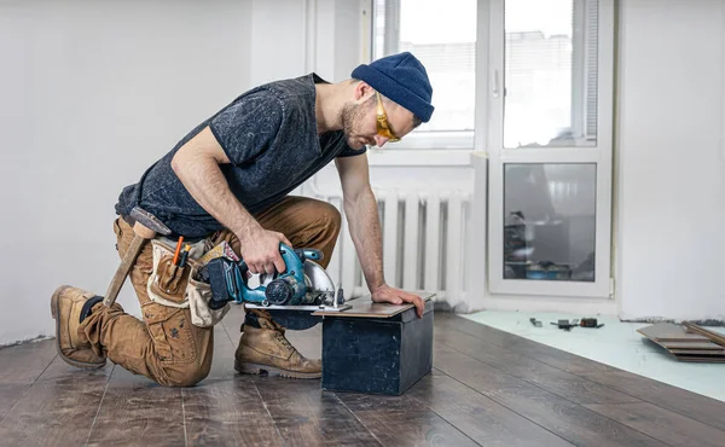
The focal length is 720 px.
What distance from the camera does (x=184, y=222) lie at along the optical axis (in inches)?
82.2

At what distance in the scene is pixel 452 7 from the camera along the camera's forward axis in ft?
14.1

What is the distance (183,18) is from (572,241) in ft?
7.93

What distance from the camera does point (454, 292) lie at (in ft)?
13.0

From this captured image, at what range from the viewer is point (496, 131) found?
4211 mm

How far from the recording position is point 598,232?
4.04m

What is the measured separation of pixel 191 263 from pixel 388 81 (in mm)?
757

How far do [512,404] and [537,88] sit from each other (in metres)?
2.68

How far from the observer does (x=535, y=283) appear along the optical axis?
4.12m

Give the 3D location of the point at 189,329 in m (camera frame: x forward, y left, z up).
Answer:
(2.05, 0.49, -0.30)

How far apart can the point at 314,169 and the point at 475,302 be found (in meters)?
2.18

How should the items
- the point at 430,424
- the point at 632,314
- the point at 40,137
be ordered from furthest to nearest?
the point at 632,314
the point at 40,137
the point at 430,424

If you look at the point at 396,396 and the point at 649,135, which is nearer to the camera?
the point at 396,396

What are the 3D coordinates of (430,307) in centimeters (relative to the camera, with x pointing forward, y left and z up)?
(228, -22, -27)

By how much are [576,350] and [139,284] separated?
65.7 inches

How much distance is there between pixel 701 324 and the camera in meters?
3.70

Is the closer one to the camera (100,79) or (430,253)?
(100,79)

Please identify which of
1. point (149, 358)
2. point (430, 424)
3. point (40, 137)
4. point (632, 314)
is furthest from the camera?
point (632, 314)

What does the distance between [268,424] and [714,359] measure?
1.76 m

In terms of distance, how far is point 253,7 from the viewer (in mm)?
4113

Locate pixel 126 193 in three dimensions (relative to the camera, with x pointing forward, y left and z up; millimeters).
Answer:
(2207, 723, 91)

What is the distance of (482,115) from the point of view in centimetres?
425

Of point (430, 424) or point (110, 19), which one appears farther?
point (110, 19)
